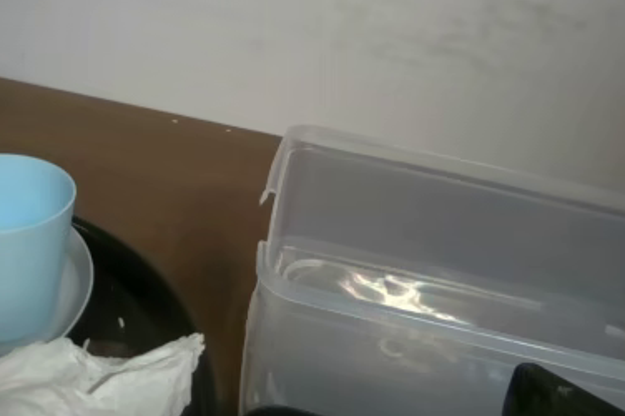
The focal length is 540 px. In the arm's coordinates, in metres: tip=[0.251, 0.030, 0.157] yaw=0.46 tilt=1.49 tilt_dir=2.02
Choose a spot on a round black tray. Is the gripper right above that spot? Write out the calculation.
Round black tray: at (135, 318)
Where the gripper would land: below the image
Error right in the image ≈ -0.043 m
Error up in the image ≈ 0.188 m
Image right, in the arm's axes = (cos(yaw), sin(yaw)) = (cos(0.46), sin(0.46)) = (0.896, 0.444)
Image up, in the arm's axes = (-sin(yaw), cos(yaw)) = (-0.444, 0.896)
Move = error right · image right + error up · image up = -0.043 · (0.896, 0.444) + 0.188 · (-0.444, 0.896) = (-0.122, 0.149) m
Goal = tip + move = (0.251, 0.030) + (-0.122, 0.149) = (0.129, 0.179) m
Distance to move = √((-0.122)² + 0.149²) = 0.193 m
Lined up (within 0.02 m)? 0.193 ≥ 0.02, so no
